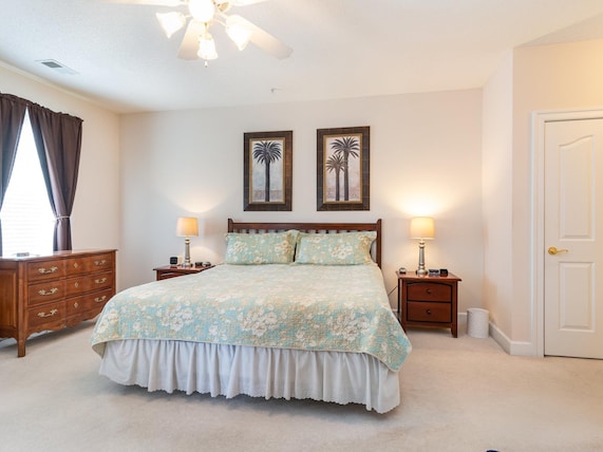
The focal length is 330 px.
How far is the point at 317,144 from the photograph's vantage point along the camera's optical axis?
13.9ft

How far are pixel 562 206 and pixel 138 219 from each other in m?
5.09

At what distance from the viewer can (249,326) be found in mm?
2023

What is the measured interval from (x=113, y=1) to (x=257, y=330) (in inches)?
81.3

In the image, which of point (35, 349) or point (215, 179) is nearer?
point (35, 349)

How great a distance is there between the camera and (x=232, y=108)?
4528 mm

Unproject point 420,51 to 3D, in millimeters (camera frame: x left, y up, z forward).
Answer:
(-1109, 1621, 2982)

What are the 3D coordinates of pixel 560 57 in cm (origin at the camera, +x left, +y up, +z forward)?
(-228, 148, 279)

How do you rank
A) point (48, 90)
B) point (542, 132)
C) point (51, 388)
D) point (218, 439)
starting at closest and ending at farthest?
point (218, 439) < point (51, 388) < point (542, 132) < point (48, 90)

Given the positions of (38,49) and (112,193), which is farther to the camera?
(112,193)

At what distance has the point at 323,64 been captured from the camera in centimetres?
326

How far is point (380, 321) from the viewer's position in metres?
1.89

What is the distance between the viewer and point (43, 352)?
3031 mm

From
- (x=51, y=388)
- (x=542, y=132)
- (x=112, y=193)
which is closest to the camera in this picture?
(x=51, y=388)

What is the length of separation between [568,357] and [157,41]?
4.53m

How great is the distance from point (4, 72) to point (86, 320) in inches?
107

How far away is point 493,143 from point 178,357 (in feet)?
11.7

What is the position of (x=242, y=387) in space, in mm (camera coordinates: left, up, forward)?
(374, -1026, 2085)

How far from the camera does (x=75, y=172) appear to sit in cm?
413

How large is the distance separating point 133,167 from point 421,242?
13.6ft

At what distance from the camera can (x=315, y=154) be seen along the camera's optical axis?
4.25 meters

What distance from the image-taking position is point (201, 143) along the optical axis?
15.2 feet

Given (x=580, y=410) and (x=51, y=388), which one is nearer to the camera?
(x=580, y=410)
